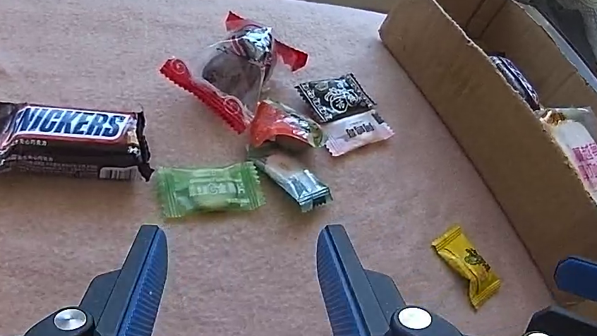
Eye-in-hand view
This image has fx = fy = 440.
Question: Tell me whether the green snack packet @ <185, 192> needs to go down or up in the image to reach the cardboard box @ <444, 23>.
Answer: up

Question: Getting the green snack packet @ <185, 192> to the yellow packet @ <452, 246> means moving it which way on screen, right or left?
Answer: right

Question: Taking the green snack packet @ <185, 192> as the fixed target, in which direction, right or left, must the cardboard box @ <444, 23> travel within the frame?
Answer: left

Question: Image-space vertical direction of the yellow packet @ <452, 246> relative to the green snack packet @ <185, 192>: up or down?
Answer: down

